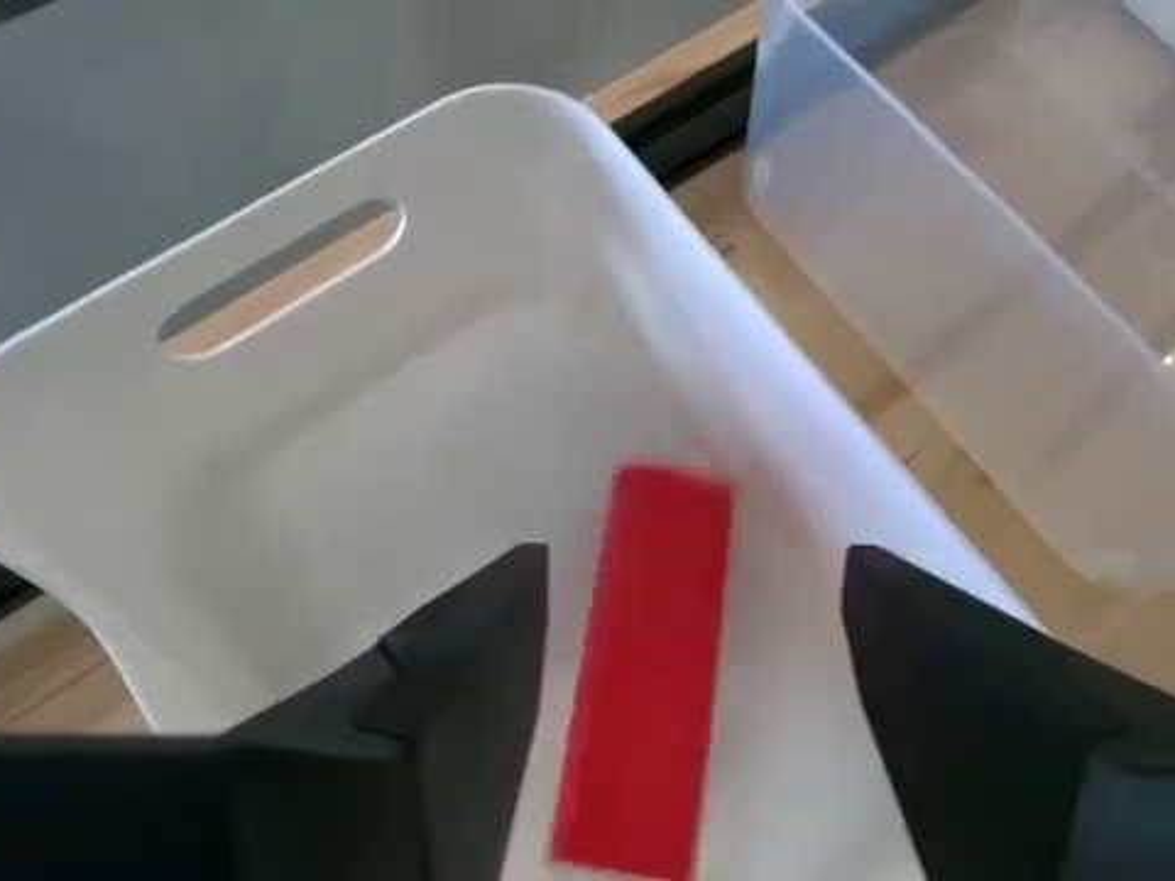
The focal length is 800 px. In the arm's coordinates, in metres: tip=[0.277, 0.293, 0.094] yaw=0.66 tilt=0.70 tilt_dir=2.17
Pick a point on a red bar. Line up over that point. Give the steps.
Red bar: at (645, 661)
Spot straight below the gripper: (664, 648)
Error right in the image ≈ -0.005 m
Error up in the image ≈ -0.003 m
Image right, in the arm's axes = (cos(yaw), sin(yaw)) = (cos(0.66), sin(0.66)) = (0.790, 0.613)
Image up, in the arm's axes = (-sin(yaw), cos(yaw)) = (-0.613, 0.790)
Move = error right × image right + error up × image up = -0.005 × (0.790, 0.613) + (-0.003) × (-0.613, 0.790) = (-0.002, -0.005) m
New position = tip + move = (0.277, 0.293) + (-0.002, -0.005) = (0.275, 0.288) m
Distance to move = √((-0.002)² + (-0.005)²) = 0.005 m
Lined up before moving (within 0.02 m)? 0.005 < 0.02, so yes
